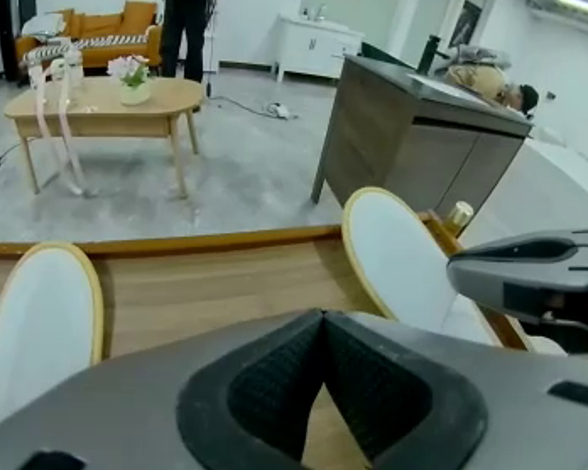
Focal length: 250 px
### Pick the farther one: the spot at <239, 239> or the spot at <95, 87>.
the spot at <95, 87>

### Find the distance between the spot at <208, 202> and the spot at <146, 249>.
1048 mm

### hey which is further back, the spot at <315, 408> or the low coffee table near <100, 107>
the low coffee table near <100, 107>

